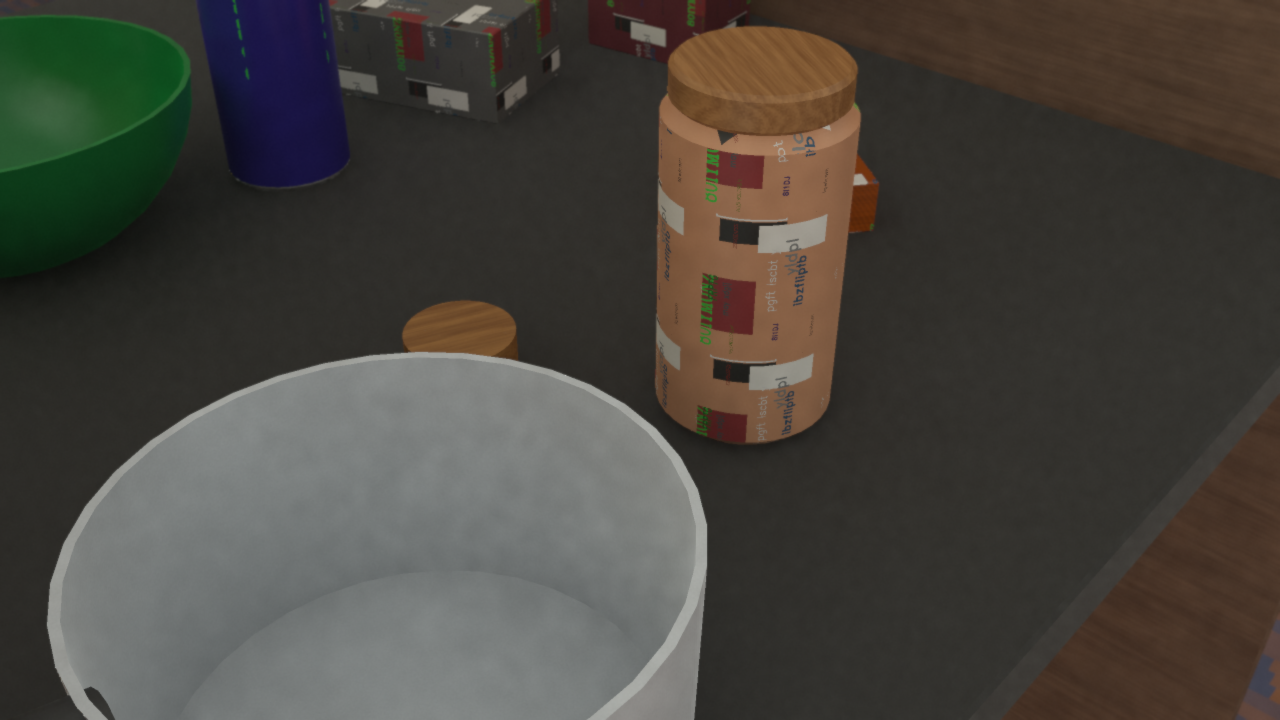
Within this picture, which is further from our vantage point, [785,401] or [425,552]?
[785,401]

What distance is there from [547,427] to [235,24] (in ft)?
1.126

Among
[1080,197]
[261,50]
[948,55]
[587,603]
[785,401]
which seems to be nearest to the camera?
[587,603]

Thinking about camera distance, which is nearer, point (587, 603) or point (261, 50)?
point (587, 603)

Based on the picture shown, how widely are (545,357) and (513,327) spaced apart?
0.043 metres

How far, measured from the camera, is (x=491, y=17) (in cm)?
76.3

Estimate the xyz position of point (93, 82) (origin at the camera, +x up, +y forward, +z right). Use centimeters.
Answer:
(15.1, 70.6, -29.8)

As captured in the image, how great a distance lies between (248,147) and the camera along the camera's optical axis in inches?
26.98

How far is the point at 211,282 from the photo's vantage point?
627 mm

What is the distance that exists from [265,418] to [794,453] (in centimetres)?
21.6

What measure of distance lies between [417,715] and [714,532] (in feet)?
0.435

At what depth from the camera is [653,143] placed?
754 mm

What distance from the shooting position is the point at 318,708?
41.1 centimetres

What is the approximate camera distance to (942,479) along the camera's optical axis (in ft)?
1.672

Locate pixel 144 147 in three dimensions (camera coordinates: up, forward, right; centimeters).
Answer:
(9.8, 59.5, -22.8)

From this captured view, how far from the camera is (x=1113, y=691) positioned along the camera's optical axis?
98.7 cm

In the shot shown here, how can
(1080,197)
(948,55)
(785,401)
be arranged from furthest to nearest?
(948,55) → (1080,197) → (785,401)

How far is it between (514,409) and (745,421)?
0.414ft

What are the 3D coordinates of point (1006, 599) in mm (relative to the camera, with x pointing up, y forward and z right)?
(-84, 457, 129)

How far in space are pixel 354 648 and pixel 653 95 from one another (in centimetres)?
47.1

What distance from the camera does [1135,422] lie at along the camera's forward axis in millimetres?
540

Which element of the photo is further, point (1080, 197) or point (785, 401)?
point (1080, 197)

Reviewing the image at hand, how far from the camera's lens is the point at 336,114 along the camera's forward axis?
698 mm
